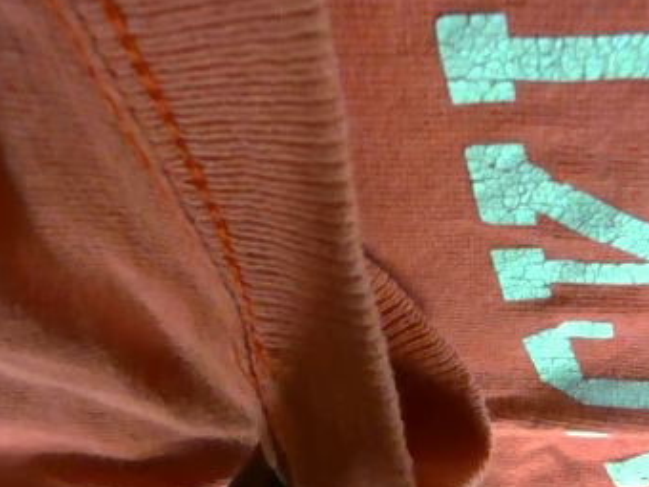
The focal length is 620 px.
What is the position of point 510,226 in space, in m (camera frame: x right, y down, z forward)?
(0.020, -0.002, 0.066)

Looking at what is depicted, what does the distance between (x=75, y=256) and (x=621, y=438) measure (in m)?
0.079

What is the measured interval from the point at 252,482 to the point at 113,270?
0.031 m

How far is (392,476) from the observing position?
74mm

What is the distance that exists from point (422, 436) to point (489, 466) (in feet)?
0.070

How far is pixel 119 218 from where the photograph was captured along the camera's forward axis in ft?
0.223

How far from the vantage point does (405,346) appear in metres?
0.076

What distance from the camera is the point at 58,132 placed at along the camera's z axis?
6.1cm

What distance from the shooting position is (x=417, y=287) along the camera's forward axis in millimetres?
72

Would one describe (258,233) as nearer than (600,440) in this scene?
Yes

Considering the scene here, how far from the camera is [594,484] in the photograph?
0.332 feet

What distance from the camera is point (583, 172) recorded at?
0.198 ft

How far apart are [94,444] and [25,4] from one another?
0.221 ft

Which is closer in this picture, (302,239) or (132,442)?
(302,239)

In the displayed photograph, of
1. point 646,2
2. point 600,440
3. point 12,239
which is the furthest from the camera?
point 600,440

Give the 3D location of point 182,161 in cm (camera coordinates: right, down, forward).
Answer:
(-1.4, -0.8, 6.1)

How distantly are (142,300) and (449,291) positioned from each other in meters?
0.037

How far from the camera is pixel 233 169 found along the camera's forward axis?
60 mm

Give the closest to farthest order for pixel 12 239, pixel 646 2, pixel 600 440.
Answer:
pixel 646 2 → pixel 12 239 → pixel 600 440

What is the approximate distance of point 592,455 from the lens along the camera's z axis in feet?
0.313

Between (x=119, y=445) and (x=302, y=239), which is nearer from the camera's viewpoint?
(x=302, y=239)

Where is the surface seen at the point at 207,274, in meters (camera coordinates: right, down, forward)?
(-0.013, 0.003, 0.071)
